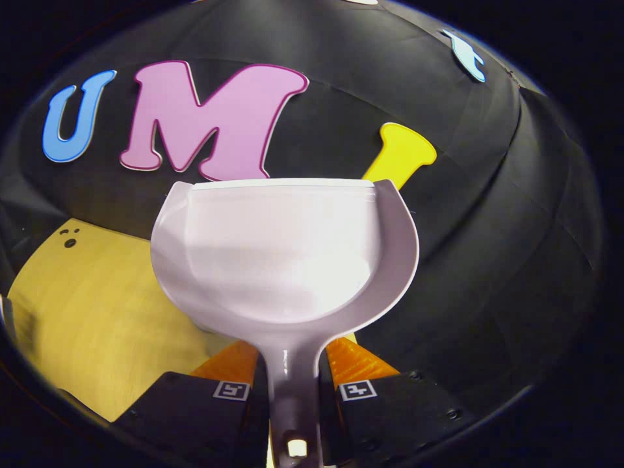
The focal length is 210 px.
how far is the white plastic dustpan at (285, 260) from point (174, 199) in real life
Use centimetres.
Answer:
Approx. 11.9 cm
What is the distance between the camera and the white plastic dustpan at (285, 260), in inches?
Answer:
Approx. 6.5 in
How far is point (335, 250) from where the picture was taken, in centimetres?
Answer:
Approx. 17.2 cm
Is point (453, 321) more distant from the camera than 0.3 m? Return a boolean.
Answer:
True
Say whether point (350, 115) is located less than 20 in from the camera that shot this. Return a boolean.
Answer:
True
